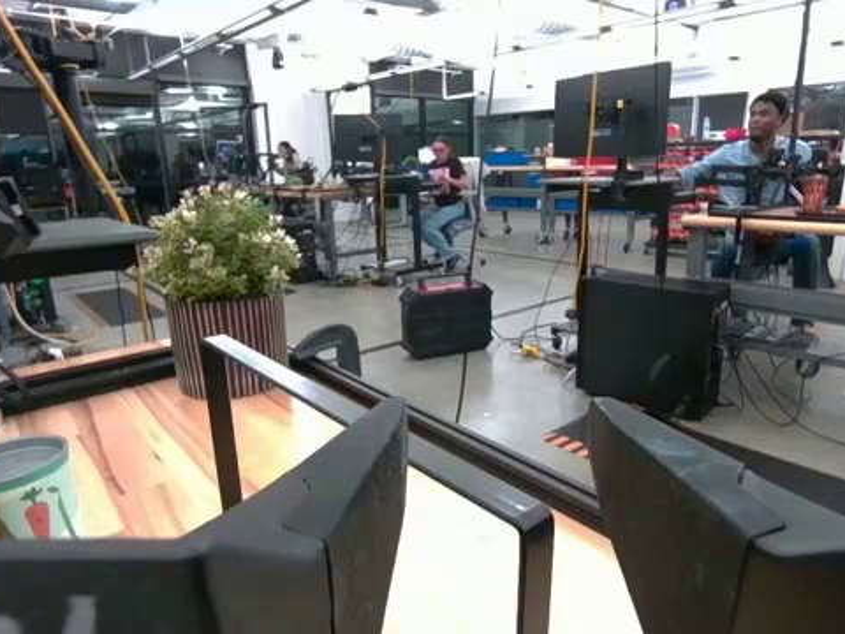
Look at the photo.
**how should the end effector move to reach the teal can, relative to itself
a: left: 28.5cm, down: 15.7cm and forward: 20.9cm b: left: 28.5cm, up: 15.7cm and forward: 20.9cm c: right: 28.5cm, up: 15.7cm and forward: 20.9cm d: right: 28.5cm, down: 15.7cm and forward: 20.9cm**
a

